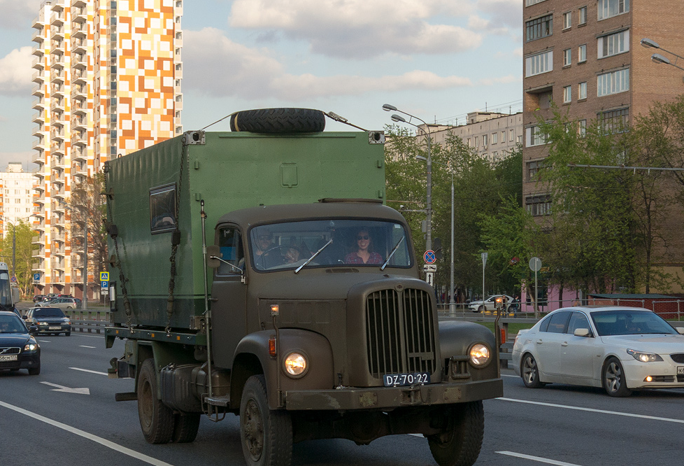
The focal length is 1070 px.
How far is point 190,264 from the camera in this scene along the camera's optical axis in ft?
35.6

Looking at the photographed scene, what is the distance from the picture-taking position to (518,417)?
1416 centimetres

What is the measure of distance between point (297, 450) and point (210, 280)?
2028mm

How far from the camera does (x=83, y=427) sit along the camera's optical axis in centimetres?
1339

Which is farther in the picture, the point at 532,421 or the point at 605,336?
the point at 605,336

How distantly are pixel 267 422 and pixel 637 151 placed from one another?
176 feet

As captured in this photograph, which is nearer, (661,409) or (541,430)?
(541,430)

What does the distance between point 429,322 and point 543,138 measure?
61046 mm

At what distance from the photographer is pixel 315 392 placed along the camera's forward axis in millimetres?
8489

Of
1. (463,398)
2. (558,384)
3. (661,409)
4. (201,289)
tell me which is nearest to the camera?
(463,398)

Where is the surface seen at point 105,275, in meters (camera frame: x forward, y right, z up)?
(44.89, -9.88, -1.77)

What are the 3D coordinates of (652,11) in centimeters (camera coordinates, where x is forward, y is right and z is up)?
(6494, 1878, 1341)

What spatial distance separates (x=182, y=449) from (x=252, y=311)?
2635mm

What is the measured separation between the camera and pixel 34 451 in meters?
11.3

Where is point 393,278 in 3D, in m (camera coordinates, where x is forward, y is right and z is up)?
(8.85, 0.42, -0.37)

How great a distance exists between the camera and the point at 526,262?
213 feet

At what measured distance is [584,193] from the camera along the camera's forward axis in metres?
60.0

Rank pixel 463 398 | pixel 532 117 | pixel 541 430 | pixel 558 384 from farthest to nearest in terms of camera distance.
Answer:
pixel 532 117 → pixel 558 384 → pixel 541 430 → pixel 463 398

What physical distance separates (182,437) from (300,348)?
374 centimetres

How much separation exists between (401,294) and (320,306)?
29.1 inches

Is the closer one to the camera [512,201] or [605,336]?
[605,336]

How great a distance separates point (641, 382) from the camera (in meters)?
16.5

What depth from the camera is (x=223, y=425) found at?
13652 millimetres
